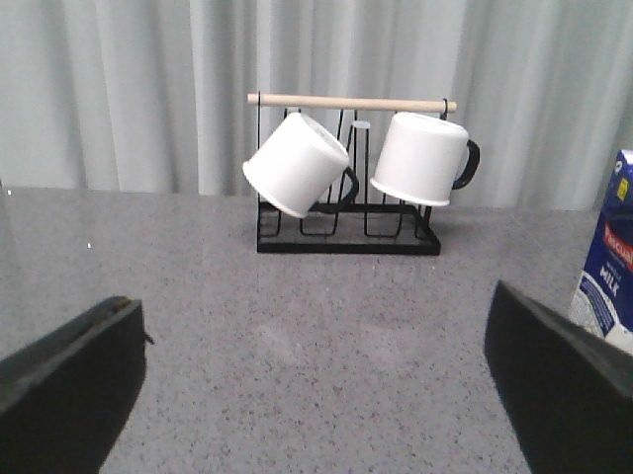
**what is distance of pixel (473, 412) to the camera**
0.374m

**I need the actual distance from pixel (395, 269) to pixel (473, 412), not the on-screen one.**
0.212m

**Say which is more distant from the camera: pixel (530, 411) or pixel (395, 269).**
pixel (395, 269)

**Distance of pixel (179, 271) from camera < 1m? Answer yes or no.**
yes

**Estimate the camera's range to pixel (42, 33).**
0.635m

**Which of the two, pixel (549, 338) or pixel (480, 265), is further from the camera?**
pixel (480, 265)

